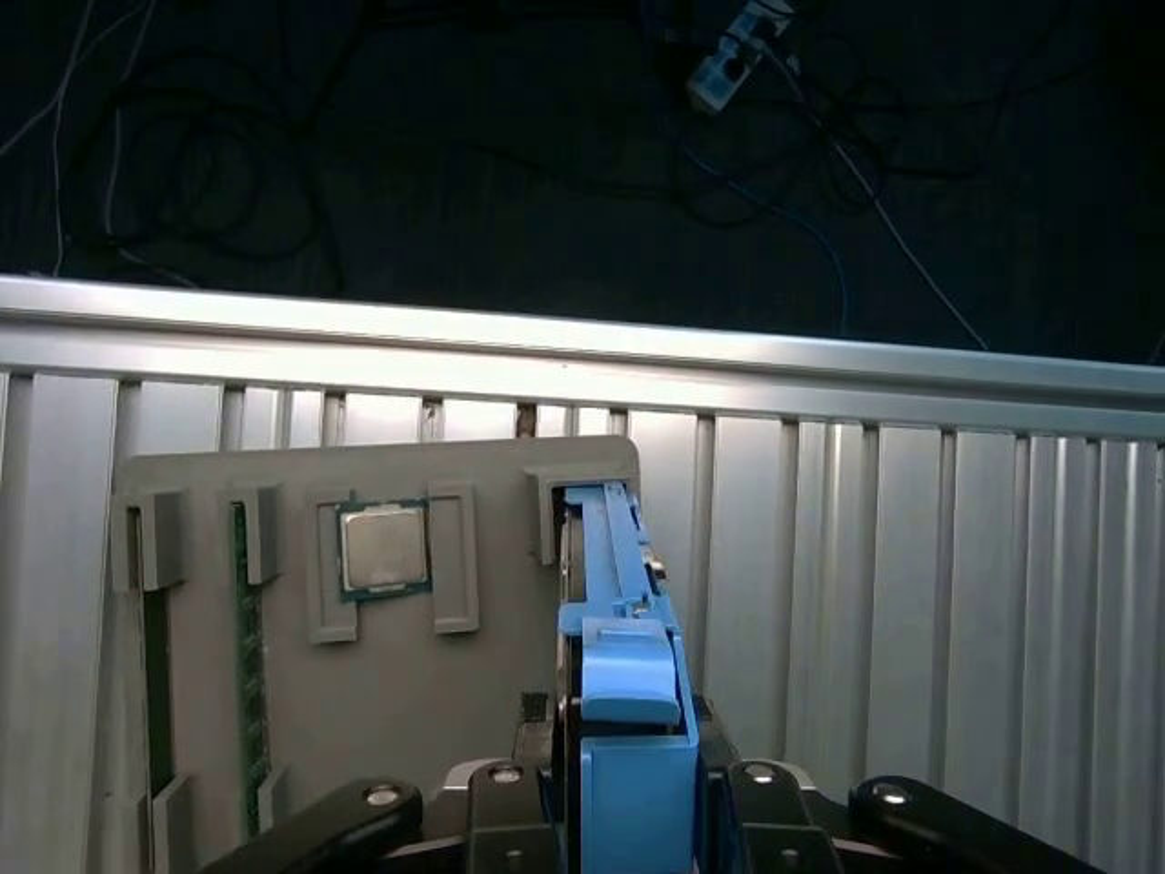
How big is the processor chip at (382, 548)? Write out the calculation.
Real span: about 3.7 cm
Endpoints: (380, 503), (385, 596)
Apparent span = sqrt((385 - 380)^2 + (596 - 503)^2) = 93 px
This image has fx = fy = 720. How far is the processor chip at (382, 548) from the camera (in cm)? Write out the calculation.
Distance from the camera = focal length * real span / apparent span = 720 * 3.7 / 93 = 28.6 cm
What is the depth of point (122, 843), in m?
0.276
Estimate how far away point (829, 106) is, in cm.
123.9
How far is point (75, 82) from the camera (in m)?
1.071
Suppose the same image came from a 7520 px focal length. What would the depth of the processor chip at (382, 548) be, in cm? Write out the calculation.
Distance from the camera = focal length * real span / apparent span = 7520 * 3.7 / 93 = 299.2 cm
